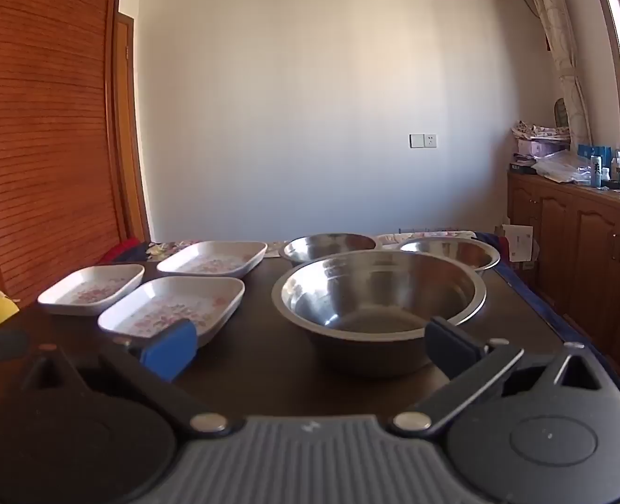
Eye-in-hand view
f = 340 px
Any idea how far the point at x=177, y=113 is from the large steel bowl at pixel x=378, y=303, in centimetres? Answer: About 225.2 centimetres apart.
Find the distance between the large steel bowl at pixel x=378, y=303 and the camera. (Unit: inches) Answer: 13.0 inches, roughly.
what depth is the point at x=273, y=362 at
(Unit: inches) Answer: Its depth is about 10.5 inches.
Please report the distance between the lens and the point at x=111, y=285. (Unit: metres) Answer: Looks like 0.447 metres.
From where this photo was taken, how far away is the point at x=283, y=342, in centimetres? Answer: It's about 29.2 centimetres away.
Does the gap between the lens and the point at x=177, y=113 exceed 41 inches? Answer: yes
